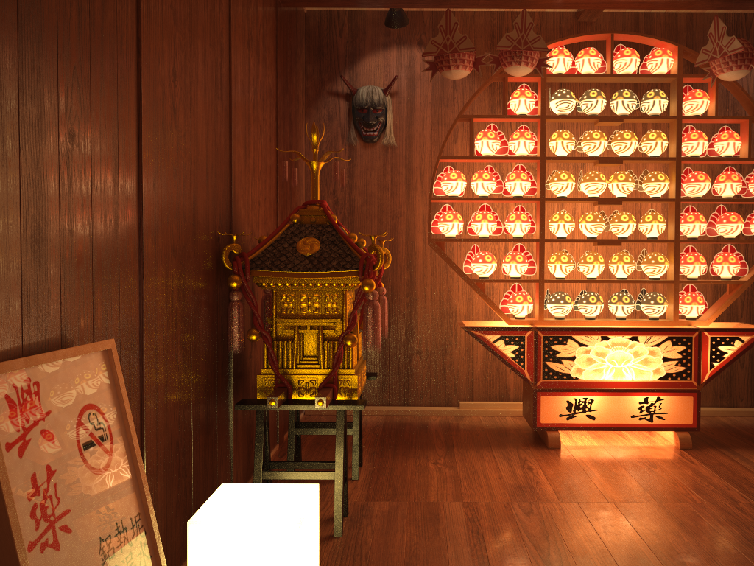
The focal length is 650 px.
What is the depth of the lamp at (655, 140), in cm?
354.0
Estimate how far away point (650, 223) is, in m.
3.487
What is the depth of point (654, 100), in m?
3.465
